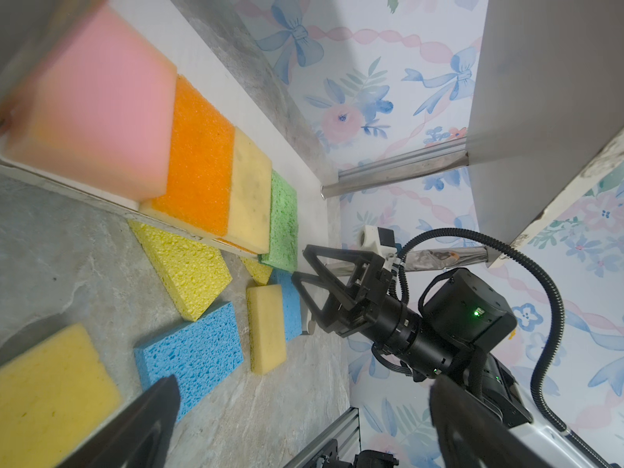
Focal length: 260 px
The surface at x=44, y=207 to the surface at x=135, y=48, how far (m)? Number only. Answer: 0.127
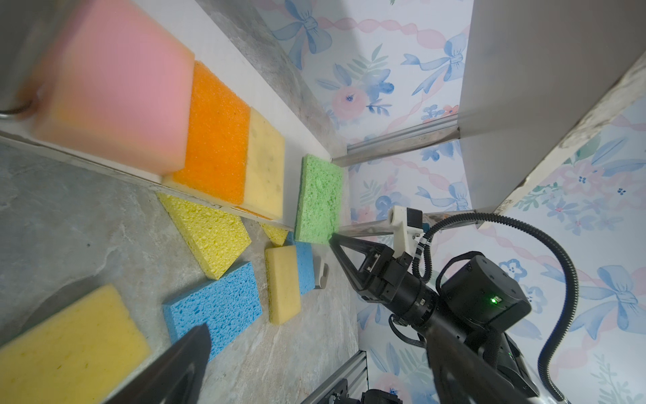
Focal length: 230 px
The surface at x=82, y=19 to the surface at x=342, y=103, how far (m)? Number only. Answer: 0.681
